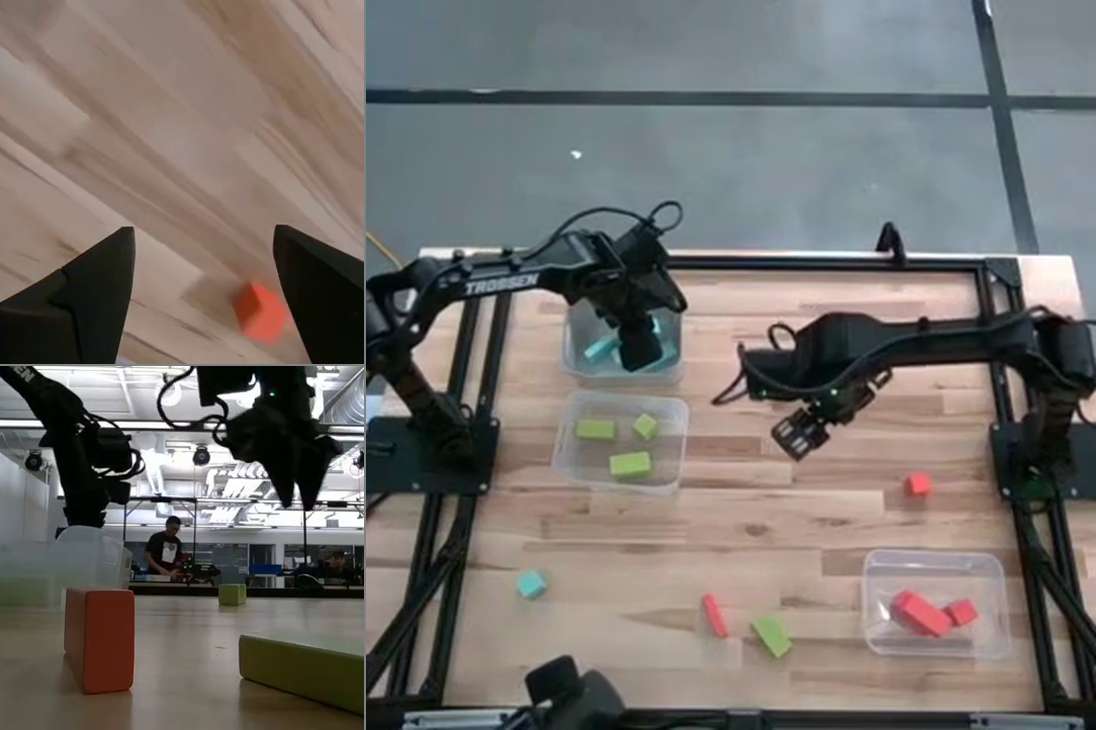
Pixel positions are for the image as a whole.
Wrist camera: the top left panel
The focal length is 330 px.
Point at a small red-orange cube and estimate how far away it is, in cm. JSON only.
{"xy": [261, 310], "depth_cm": 25.0}
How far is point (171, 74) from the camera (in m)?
0.204
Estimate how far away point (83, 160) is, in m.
0.221
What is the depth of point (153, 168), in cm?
22.8
